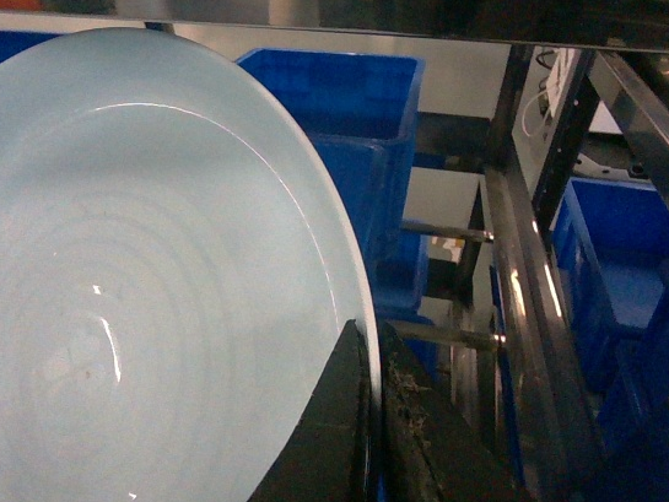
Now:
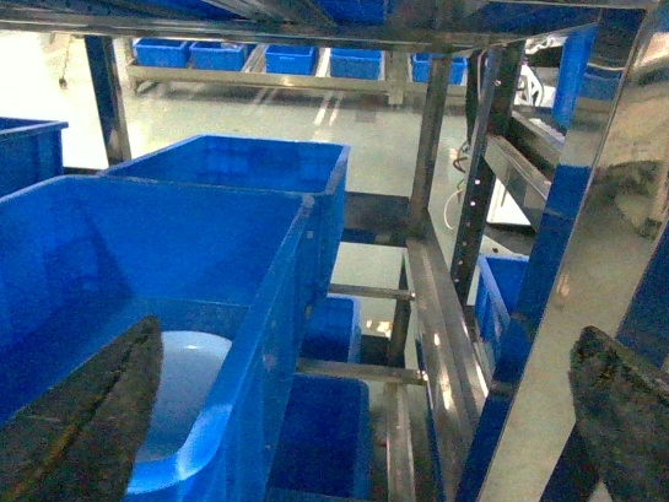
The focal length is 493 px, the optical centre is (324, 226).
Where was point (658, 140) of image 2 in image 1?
out of view
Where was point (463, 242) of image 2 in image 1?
[551, 170]
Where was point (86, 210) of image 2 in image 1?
hidden
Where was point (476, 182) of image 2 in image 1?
[575, 103]
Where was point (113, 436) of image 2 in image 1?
on the gripper
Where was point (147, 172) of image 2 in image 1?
hidden
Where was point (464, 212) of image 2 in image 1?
[556, 137]
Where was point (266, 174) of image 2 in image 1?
[329, 93]
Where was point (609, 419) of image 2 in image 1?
on the gripper
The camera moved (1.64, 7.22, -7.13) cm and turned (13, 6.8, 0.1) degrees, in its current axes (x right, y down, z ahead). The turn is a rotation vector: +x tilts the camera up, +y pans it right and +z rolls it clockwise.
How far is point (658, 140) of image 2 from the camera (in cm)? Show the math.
Same point in image 1: out of view, so can't triangulate
Estimated depth ≈ 18.0 cm
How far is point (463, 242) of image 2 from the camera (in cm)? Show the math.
Same point in image 1: (551, 170)
Lens distortion: small
Corrected for the turn = (551, 170) rotated by (-13, -6.8, -0.1) degrees = (483, 282)
Disparity in y = 282 - 242 = 40 px
Pixels from centre = 282 - 226 = 56 px
Depth = (focal length * move down - pixels from centre * move ahead) / disparity = (493 * 7.22 - 56 * (-7.13)) / 40 = (3559.46 - (-399.28)) / 40 = 3958.74 / 40 = 99.0 cm
